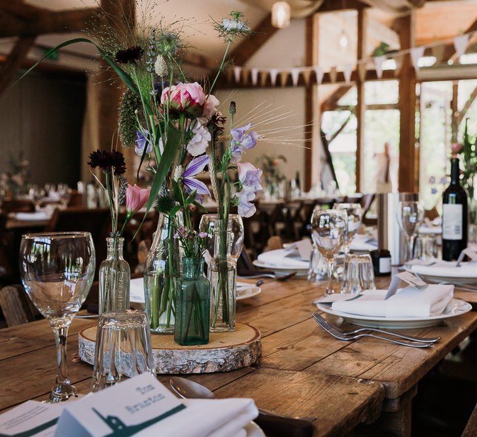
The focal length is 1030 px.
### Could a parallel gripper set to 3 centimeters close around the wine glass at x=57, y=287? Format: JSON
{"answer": false}

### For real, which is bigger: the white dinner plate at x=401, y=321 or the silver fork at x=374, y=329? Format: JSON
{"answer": "white dinner plate"}

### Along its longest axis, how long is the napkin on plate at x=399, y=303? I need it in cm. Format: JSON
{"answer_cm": 20}

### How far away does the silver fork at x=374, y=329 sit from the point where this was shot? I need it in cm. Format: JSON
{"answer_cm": 166}

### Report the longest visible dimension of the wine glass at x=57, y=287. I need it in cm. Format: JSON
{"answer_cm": 21}

